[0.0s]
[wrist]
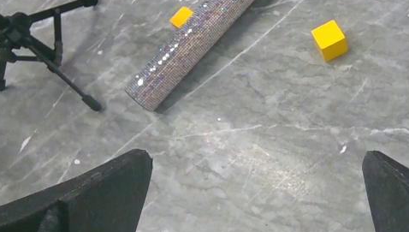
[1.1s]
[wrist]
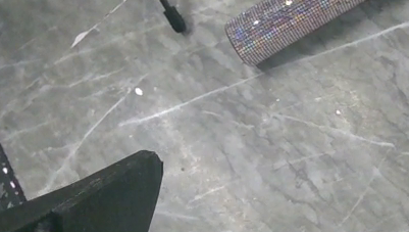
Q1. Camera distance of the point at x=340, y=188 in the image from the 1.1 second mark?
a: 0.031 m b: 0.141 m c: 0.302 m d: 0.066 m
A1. c

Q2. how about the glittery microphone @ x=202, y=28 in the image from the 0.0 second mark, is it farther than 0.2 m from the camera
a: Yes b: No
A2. a

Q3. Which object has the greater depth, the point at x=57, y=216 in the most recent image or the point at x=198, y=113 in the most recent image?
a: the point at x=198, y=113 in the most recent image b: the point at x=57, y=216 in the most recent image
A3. a

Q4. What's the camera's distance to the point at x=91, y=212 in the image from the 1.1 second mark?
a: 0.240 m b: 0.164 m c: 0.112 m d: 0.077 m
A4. c

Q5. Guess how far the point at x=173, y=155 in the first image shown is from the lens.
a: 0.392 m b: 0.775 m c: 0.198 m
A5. a

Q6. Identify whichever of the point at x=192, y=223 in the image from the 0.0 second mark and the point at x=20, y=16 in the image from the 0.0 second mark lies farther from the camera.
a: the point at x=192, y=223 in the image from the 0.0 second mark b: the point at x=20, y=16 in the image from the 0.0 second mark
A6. b

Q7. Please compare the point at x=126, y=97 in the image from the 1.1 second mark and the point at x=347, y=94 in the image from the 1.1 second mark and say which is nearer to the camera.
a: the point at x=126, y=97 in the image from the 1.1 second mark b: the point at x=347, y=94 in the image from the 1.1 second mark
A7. b

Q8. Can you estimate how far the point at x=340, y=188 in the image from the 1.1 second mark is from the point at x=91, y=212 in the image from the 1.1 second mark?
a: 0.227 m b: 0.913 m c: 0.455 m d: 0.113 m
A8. a

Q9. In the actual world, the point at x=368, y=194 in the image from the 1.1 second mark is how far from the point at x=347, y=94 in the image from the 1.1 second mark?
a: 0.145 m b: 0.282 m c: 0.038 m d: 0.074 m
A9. d

